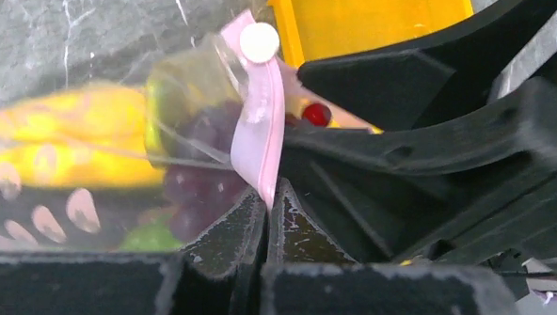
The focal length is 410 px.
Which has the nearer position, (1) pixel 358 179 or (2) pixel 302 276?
(2) pixel 302 276

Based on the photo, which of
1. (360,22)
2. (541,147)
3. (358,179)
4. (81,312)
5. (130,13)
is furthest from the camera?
(360,22)

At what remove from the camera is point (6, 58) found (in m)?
0.382

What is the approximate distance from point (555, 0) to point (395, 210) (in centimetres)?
9.3

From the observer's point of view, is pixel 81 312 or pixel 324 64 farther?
pixel 324 64

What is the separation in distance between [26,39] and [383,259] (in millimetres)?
395

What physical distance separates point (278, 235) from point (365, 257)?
8.0cm

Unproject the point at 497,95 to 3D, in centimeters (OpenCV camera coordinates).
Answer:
(9.4, -2.7, 16.9)

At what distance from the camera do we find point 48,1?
396 mm

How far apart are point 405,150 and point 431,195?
2.2 centimetres

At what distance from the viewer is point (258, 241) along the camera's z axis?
89mm

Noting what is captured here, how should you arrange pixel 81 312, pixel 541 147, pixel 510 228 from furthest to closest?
pixel 510 228 > pixel 541 147 > pixel 81 312

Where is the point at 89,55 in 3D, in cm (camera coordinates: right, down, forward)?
(-18.8, -10.1, 40.4)

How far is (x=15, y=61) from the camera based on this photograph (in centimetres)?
38.4

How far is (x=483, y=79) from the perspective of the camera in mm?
166

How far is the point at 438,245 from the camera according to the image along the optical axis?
0.143m

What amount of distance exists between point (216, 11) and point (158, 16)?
63mm

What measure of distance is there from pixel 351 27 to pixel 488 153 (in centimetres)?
42.4

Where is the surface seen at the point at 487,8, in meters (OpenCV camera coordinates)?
(0.085, -0.060, 0.157)

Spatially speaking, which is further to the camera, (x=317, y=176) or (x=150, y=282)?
(x=317, y=176)

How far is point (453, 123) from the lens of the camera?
0.389 ft

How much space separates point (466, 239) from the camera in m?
0.129

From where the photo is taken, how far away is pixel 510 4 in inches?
5.73
